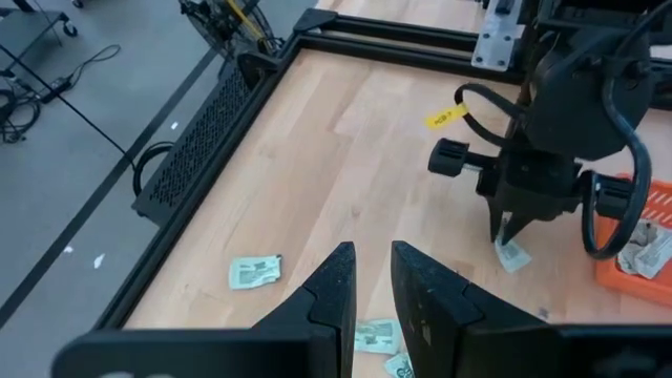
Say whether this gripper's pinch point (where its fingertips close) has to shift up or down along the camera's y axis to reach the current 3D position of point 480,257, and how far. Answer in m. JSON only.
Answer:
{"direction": "down", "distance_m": 0.053}

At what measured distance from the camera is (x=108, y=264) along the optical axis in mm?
1391

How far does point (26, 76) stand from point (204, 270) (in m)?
2.568

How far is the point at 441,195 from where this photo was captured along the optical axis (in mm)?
417

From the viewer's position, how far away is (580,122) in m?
0.207

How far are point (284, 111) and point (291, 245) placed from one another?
8.51 inches

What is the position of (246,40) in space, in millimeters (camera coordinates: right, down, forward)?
(-433, -711, 1581)

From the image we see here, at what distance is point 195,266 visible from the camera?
413 mm

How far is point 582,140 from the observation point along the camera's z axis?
212mm

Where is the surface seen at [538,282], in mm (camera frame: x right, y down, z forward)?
(209, 95, 354)

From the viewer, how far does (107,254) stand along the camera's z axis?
141.4 centimetres

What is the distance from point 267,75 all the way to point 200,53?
68.68 inches

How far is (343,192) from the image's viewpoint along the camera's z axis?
1.430ft

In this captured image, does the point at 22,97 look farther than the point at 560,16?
Yes

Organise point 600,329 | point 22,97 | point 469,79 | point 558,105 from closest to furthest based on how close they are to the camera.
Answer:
point 600,329 → point 558,105 → point 469,79 → point 22,97

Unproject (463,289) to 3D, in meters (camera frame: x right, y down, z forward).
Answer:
(0.026, 0.021, 0.072)

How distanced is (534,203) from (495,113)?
238 millimetres

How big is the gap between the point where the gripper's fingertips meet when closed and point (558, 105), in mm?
174

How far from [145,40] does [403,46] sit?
86.72 inches

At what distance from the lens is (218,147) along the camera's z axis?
1.560 feet

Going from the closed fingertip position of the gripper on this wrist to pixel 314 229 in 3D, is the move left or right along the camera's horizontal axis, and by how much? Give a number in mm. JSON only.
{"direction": "left", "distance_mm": 40}

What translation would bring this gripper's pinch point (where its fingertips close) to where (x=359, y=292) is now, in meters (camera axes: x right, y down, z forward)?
(0.013, 0.091, 0.264)

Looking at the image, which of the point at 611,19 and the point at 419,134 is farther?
the point at 419,134

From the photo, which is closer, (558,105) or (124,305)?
(558,105)

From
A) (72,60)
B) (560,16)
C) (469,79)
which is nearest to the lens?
(560,16)

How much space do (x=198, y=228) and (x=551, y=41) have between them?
1.369 feet

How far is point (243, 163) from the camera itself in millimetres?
479
